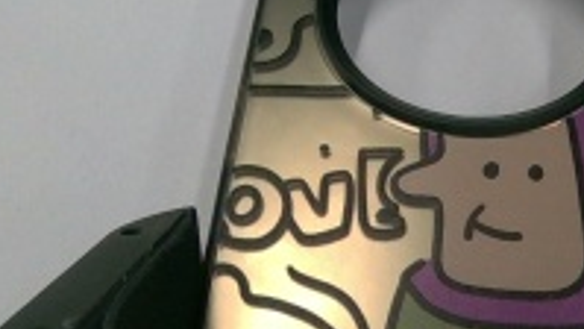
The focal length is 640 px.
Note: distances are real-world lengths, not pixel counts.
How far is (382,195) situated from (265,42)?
0.112ft

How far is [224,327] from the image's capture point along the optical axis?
82 millimetres

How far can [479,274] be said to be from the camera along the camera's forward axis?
0.259 feet

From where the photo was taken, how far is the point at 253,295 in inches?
3.29

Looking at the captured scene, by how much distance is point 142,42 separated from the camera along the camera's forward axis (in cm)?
14.0

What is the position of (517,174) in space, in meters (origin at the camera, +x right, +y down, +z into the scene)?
(0.032, 0.001, 0.086)

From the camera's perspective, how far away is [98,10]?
0.481ft

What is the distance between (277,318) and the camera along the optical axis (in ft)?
0.266

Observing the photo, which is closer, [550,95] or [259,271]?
[259,271]

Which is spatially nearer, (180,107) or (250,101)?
(250,101)

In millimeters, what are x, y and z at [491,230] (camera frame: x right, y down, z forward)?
(27, 9, 82)

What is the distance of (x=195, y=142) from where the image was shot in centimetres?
12.4

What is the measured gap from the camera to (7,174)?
127 mm

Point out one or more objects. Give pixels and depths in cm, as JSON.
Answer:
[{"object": "cartoon-printed phone case", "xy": [482, 324], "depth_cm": 7.5}]

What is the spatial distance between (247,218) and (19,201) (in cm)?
5.4

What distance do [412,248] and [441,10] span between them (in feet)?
0.220

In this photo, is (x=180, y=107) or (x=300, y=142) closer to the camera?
(x=300, y=142)
